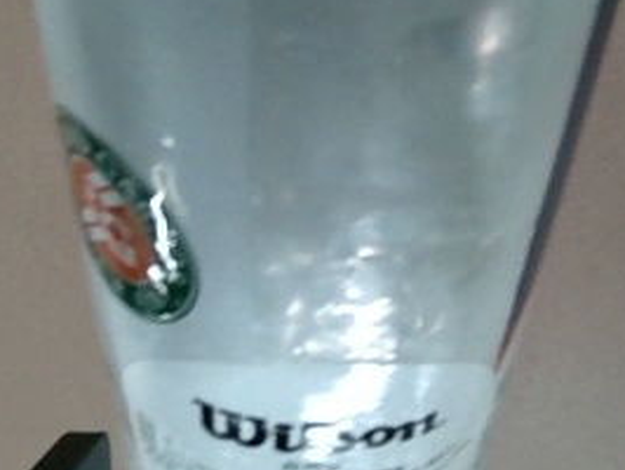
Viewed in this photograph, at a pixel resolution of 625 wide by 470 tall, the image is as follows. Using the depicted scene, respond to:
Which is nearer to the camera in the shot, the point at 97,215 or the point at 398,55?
the point at 398,55

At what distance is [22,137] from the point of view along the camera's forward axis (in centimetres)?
20.3

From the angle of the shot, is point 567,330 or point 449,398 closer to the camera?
point 449,398

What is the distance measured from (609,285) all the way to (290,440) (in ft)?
0.372

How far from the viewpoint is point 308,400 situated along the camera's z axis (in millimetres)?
126

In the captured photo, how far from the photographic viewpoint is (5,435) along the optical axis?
29.6 centimetres

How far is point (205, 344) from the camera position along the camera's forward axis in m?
0.121

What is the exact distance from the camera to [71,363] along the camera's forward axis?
26.4cm

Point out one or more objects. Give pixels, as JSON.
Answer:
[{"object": "clear Wilson ball tube", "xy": [360, 43]}]

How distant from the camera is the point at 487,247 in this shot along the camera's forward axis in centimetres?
11.1

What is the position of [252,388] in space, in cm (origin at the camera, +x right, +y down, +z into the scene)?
(-0.7, 2.0, 12.5)

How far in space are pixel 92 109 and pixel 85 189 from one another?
0.014 metres

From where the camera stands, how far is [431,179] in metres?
0.100

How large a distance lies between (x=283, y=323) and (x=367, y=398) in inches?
0.75

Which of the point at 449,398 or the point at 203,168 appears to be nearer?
the point at 203,168

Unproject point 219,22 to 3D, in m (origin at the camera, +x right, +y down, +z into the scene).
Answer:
(-0.009, -0.021, 0.088)

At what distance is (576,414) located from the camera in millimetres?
258
